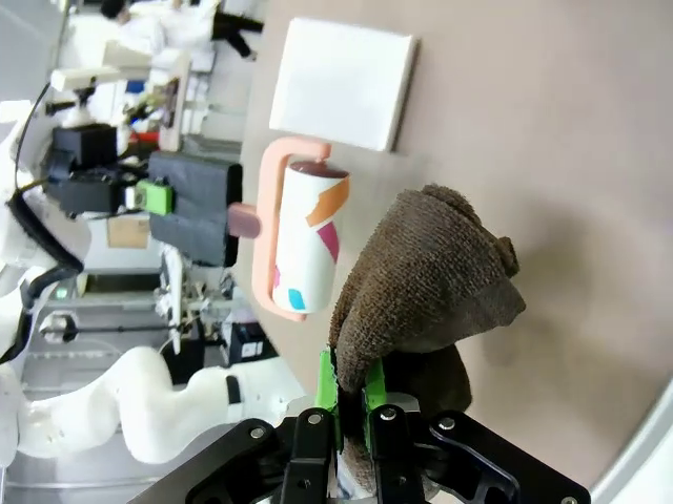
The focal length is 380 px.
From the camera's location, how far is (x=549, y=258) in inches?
8.12

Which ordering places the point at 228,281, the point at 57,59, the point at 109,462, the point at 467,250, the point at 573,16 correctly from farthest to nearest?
1. the point at 57,59
2. the point at 109,462
3. the point at 228,281
4. the point at 573,16
5. the point at 467,250

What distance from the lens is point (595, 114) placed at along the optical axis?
0.566 ft

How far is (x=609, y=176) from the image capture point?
0.17 metres

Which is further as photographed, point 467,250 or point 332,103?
point 332,103

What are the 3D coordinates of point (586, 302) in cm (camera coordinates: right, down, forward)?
(14.1, 2.5, 18.5)

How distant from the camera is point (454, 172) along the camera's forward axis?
0.27 metres

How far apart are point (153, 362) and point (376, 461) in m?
0.69

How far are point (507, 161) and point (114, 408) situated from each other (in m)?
0.71

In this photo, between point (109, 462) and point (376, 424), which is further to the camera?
point (109, 462)

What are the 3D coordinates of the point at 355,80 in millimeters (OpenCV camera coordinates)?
(17, -158, 315)

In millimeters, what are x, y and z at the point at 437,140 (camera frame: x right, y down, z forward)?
(79, -93, 285)

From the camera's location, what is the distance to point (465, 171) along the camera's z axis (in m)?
0.26

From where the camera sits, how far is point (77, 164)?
302 millimetres

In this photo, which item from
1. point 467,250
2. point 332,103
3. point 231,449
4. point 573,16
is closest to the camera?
point 231,449

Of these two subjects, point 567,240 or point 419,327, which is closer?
point 419,327

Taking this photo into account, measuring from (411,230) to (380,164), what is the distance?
24.5cm

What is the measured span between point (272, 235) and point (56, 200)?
0.24 m

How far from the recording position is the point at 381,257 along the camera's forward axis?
4.74 inches

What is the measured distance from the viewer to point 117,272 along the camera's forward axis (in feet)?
15.13

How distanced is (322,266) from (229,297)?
207.2cm

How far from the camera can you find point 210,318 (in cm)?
226.4

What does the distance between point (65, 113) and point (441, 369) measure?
40.6 centimetres
